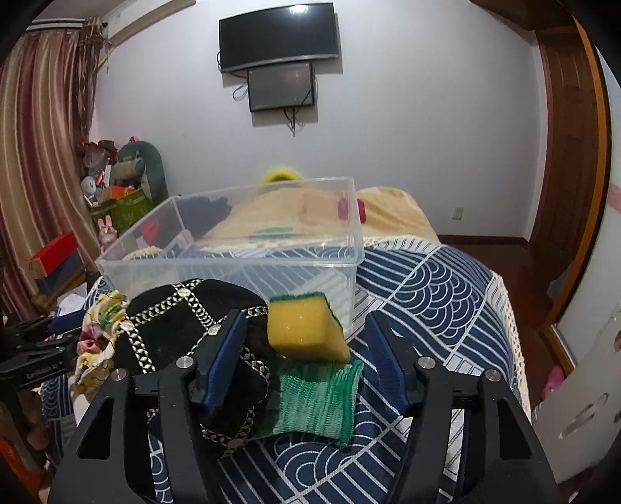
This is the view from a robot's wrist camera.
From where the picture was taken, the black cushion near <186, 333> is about 121 mm away.
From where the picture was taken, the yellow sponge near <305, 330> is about 119 mm away.
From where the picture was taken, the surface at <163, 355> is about 109 mm away.
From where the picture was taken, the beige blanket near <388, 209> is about 709 mm away.
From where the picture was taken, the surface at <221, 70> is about 1077 mm away.
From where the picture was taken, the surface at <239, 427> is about 100 mm away.
